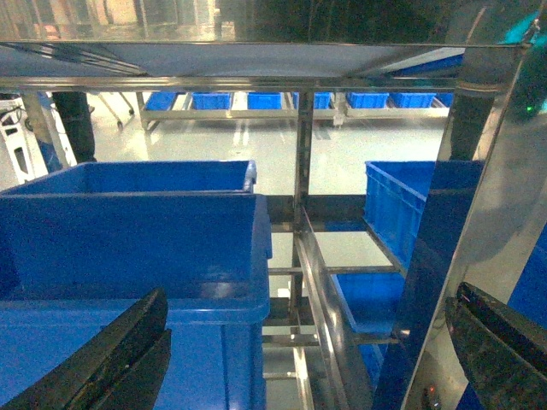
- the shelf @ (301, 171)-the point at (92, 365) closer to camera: The point at (92, 365).
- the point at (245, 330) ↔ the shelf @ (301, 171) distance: 67.7 centimetres.
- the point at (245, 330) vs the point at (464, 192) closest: The point at (464, 192).
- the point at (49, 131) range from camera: 86.7 centimetres.
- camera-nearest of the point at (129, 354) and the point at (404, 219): The point at (129, 354).
